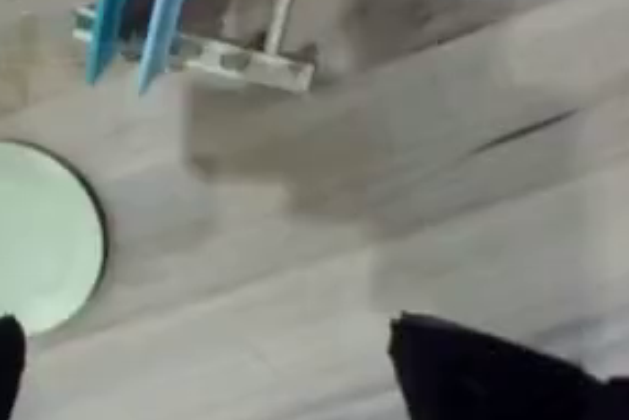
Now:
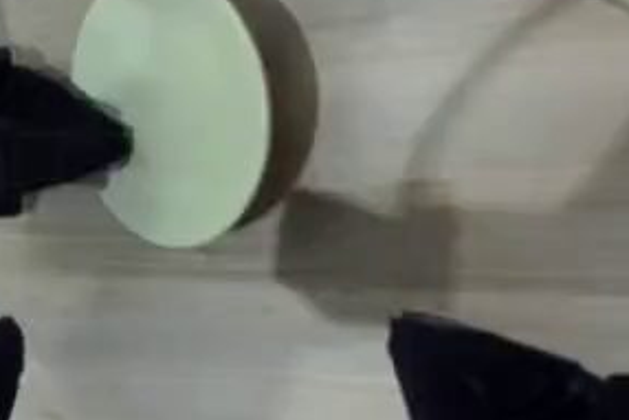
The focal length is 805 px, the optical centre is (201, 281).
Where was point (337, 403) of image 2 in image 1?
[189, 395]
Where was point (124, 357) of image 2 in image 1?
out of view
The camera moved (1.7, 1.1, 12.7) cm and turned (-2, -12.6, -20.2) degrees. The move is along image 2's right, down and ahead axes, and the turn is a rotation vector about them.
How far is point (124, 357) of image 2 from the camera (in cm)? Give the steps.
In image 1: out of view, so can't triangulate
Depth by eye ~ 39.2 cm
